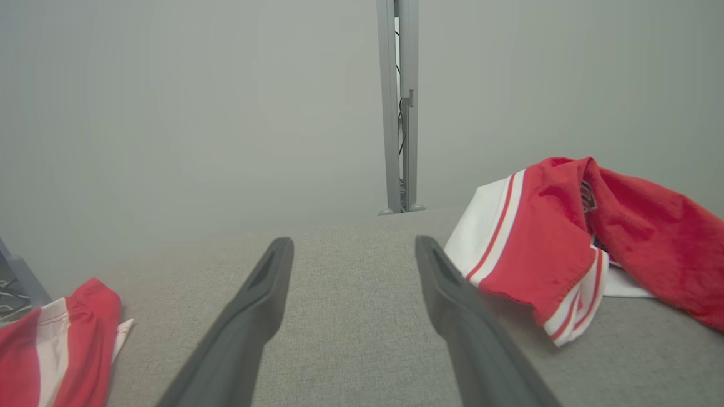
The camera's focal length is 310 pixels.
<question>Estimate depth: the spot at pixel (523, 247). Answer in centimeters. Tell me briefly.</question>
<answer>Estimated at 22.7 cm.</answer>
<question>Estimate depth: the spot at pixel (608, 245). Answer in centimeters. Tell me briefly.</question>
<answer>Estimated at 24.4 cm.</answer>
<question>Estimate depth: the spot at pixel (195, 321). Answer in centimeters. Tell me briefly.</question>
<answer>Estimated at 25.4 cm.</answer>
